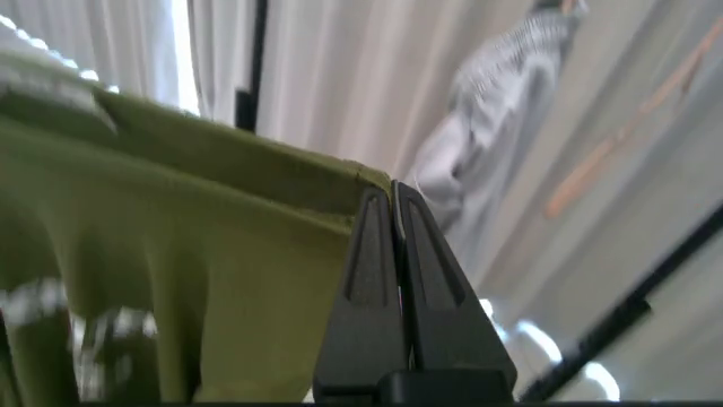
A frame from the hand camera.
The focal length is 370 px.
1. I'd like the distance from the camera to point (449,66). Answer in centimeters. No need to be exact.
About 115 cm.
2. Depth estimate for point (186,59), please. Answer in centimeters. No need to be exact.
About 178 cm.
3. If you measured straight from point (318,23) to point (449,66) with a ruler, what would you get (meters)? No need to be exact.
About 0.52 m.
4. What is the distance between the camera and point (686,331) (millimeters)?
About 1080 mm.
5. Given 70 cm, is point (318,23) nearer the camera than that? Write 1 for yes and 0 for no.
0
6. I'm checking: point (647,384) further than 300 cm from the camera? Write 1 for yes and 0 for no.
0
